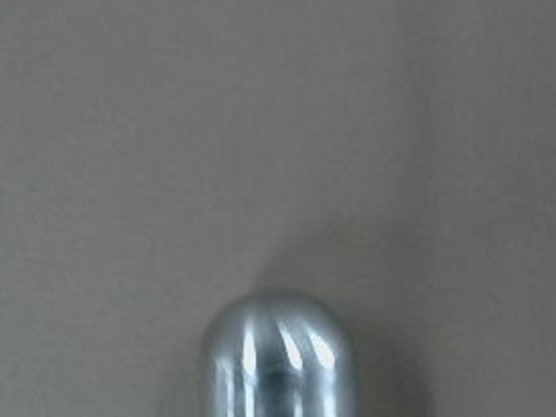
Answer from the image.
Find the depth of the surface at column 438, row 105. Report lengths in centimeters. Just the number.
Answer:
14.3
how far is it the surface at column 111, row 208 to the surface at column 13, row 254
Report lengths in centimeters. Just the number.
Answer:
1.8
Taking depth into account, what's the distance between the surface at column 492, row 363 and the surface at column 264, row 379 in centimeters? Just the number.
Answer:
3.6
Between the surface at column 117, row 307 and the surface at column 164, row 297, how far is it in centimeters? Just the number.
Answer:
0.8
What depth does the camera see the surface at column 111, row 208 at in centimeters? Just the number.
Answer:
14.8
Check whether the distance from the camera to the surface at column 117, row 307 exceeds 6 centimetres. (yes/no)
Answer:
yes
